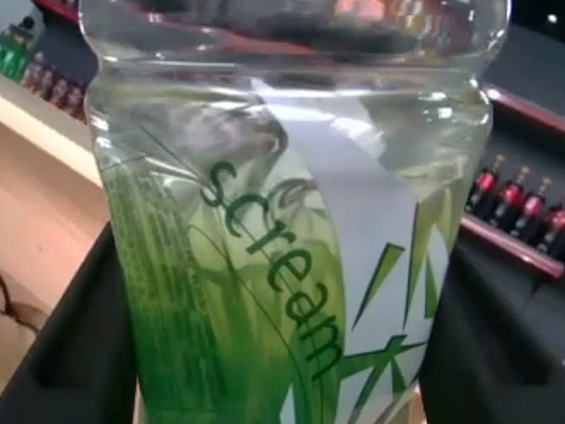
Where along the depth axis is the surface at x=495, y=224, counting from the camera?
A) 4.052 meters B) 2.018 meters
B) 2.018 meters
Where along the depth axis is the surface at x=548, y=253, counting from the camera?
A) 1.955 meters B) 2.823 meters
A) 1.955 meters
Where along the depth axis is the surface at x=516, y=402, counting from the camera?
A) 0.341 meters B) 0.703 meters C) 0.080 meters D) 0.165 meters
C) 0.080 meters
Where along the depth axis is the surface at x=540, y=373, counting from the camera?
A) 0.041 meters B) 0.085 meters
B) 0.085 meters
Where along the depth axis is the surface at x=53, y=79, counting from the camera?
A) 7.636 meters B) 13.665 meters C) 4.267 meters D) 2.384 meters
D) 2.384 meters
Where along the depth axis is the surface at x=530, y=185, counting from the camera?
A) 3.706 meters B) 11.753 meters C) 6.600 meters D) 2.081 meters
D) 2.081 meters
